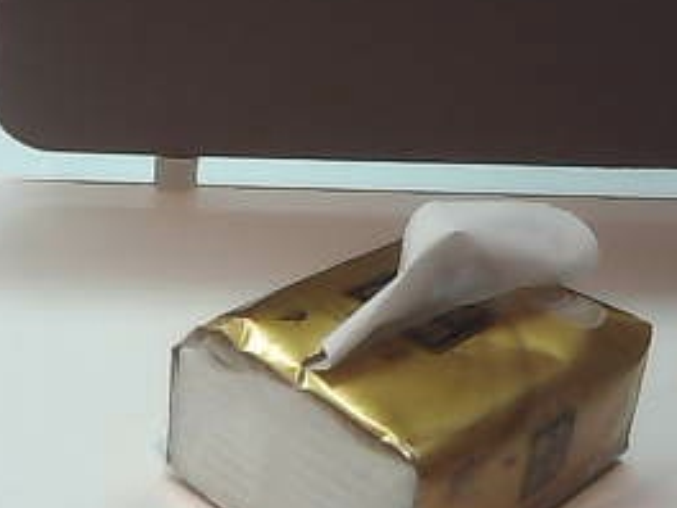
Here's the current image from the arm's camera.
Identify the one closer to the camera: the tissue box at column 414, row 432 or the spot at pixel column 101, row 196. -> Pretty sure it's the tissue box at column 414, row 432.
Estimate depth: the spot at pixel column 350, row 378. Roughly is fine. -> Approximately 348 mm.
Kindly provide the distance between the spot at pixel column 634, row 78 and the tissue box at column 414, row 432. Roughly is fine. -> About 363 mm, straight-line.
